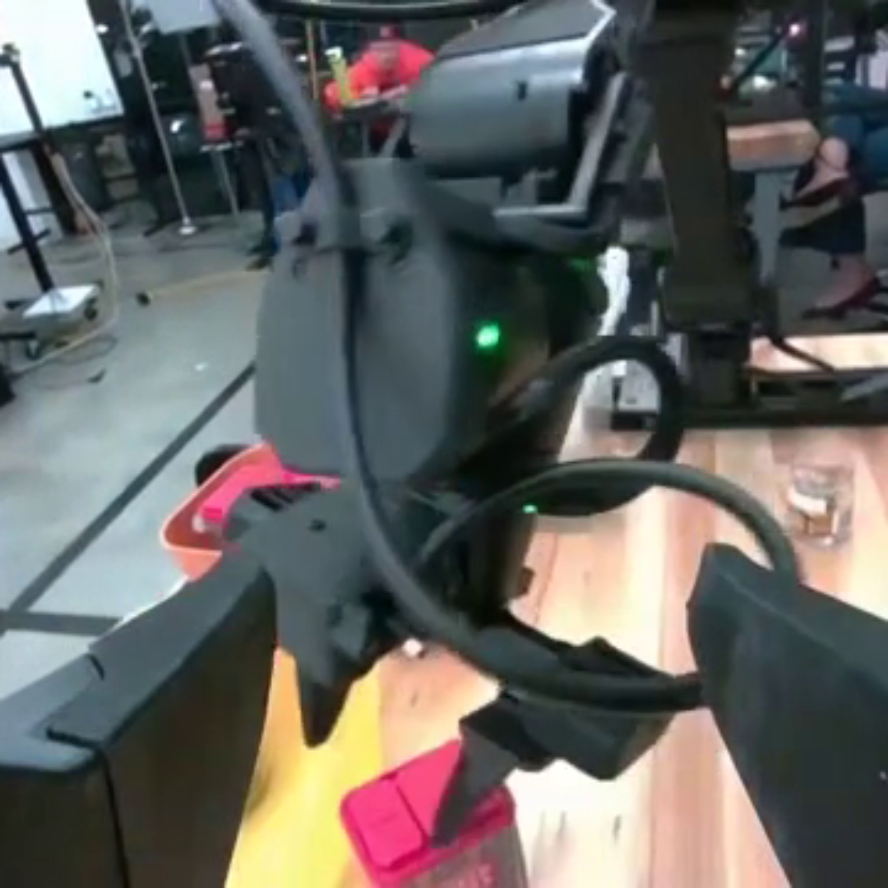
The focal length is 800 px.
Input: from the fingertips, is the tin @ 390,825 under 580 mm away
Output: Yes.
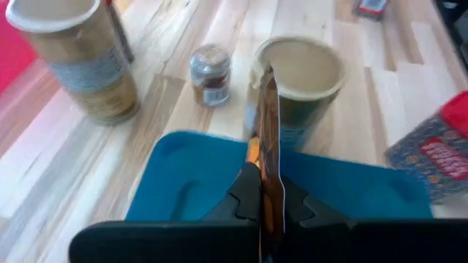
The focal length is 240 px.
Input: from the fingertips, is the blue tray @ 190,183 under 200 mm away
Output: Yes.
